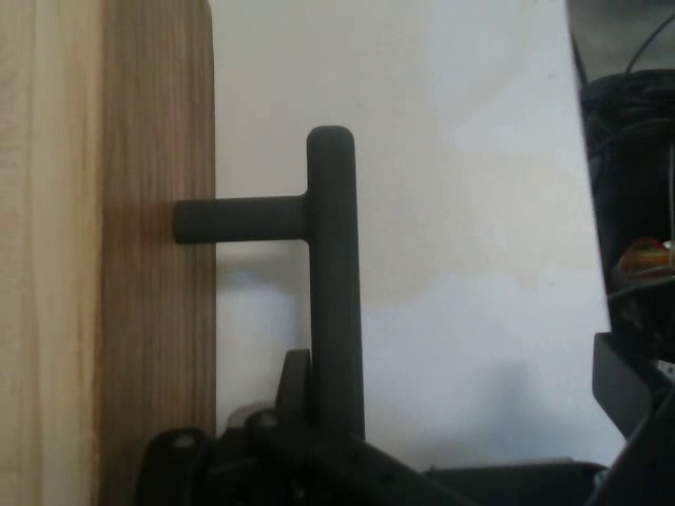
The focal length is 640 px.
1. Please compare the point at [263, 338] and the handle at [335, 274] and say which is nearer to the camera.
The handle at [335, 274]
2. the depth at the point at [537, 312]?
0.25 metres
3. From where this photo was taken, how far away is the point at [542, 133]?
0.26 metres
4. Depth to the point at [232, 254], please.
0.26 metres
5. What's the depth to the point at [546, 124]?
0.26 metres
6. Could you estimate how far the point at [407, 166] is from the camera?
0.26 metres
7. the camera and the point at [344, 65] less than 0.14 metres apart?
No
